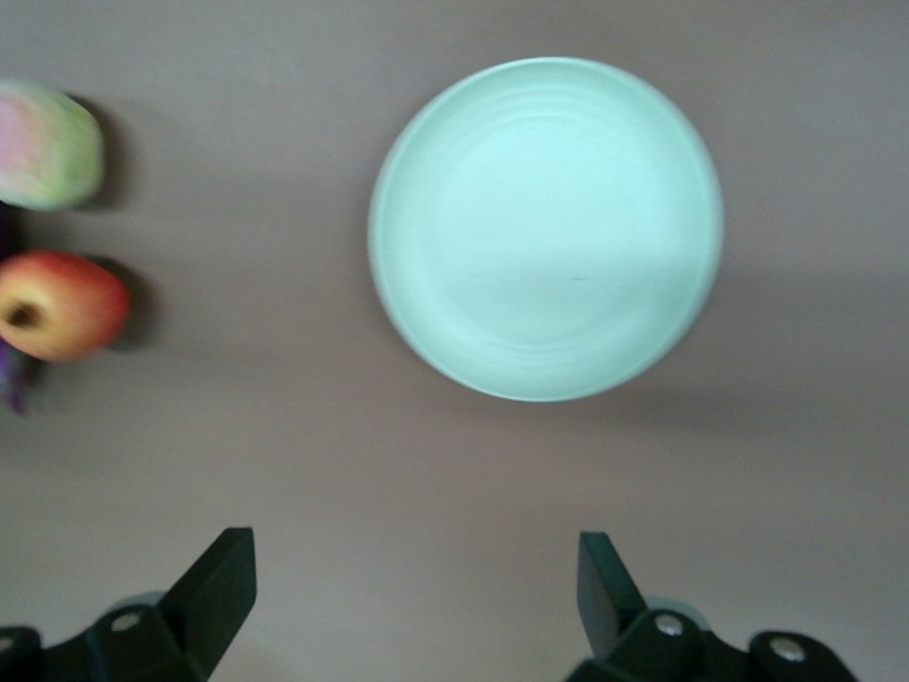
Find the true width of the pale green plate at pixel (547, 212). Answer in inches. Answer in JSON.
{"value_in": 9.2}
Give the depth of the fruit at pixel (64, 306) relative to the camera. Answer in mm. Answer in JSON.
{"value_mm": 368}
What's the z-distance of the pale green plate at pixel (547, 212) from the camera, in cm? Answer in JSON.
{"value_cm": 37.8}
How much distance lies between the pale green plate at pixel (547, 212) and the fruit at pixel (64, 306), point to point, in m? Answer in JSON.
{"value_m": 0.334}
